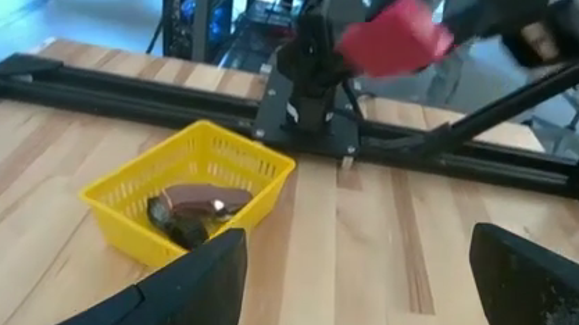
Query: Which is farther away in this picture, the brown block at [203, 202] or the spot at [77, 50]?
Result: The spot at [77, 50], it's more distant.
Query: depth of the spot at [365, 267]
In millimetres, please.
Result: 408 mm.
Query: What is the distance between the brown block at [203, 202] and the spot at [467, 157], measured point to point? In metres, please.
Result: About 0.349 m, straight-line.
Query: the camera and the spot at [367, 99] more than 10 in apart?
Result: Yes
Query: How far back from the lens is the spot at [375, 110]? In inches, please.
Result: Looks like 26.3 in.
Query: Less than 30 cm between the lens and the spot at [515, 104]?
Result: No
